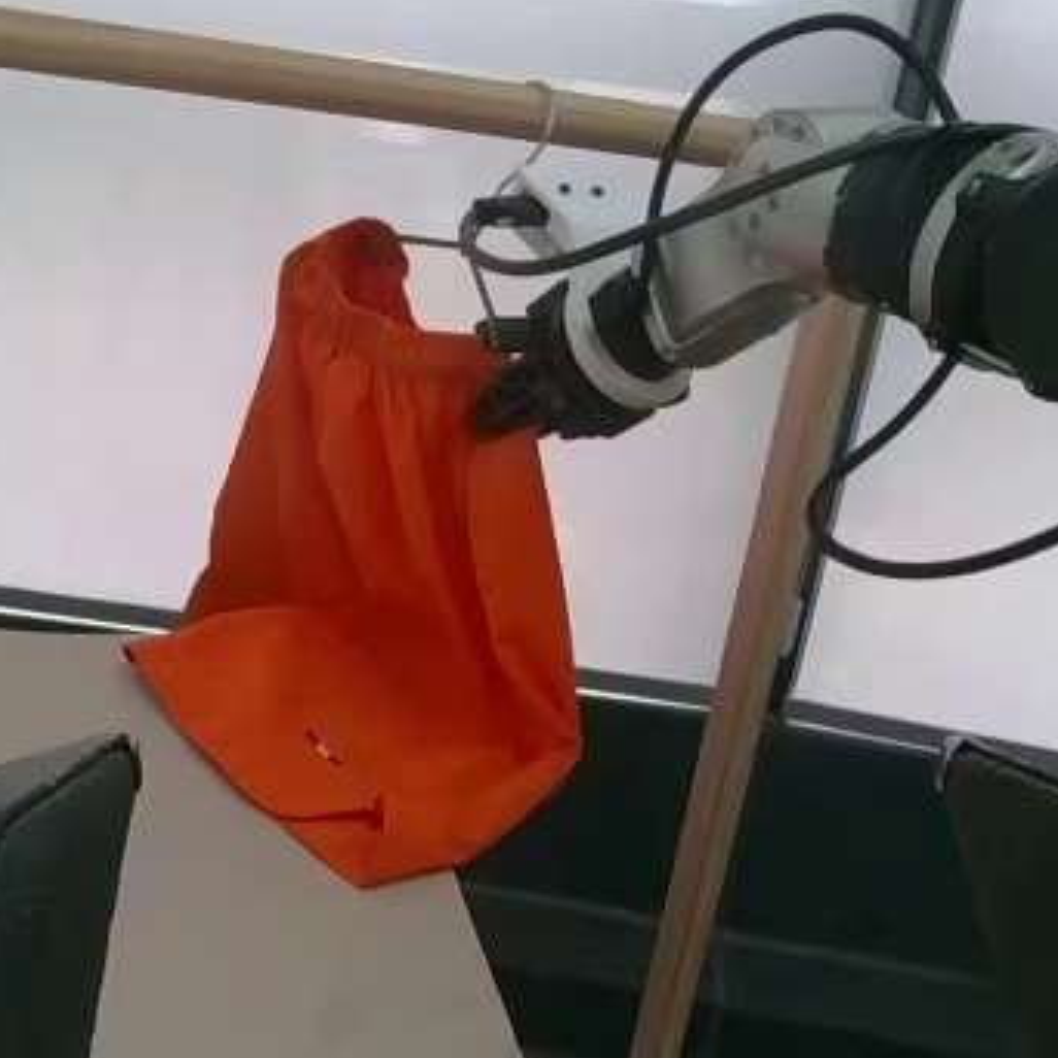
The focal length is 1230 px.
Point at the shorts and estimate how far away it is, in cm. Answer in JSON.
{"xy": [382, 555], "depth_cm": 62.0}
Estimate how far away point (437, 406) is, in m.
0.580
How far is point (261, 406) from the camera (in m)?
0.654
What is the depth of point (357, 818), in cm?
52.5
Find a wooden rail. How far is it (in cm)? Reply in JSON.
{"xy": [54, 47], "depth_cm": 60.5}
